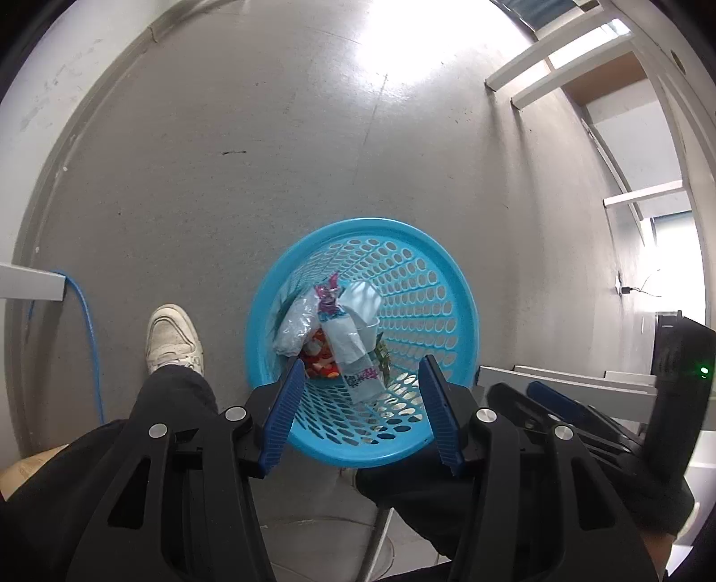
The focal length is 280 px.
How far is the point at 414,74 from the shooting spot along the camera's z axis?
636 millimetres

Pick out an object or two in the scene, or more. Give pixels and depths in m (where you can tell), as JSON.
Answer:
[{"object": "blue perforated waste basket", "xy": [452, 287], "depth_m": 0.326}, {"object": "wrapper", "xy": [354, 354], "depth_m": 0.404}, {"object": "blue cable", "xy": [93, 347]}, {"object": "white shoe", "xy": [172, 338], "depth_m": 0.360}]

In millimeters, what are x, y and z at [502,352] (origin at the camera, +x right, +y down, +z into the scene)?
(392, 156, 685)

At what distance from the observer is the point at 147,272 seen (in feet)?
1.273

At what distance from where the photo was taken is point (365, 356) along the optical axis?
15.91 inches

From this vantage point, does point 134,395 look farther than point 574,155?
No

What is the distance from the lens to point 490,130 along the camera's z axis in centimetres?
73.7

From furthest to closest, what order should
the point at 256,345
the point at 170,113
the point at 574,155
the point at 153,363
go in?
1. the point at 574,155
2. the point at 170,113
3. the point at 153,363
4. the point at 256,345

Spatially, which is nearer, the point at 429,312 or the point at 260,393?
the point at 260,393

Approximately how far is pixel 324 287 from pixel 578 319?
42.53 inches

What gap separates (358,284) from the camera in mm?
455

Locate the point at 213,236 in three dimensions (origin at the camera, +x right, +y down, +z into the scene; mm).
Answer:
(-269, -109, 440)

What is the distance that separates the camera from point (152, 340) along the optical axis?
1.146 ft

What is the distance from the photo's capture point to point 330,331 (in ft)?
1.354

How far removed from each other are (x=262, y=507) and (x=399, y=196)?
0.753 meters

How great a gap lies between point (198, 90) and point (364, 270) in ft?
1.892

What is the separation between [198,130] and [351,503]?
34.93 inches

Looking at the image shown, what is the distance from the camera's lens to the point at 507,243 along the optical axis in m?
0.714
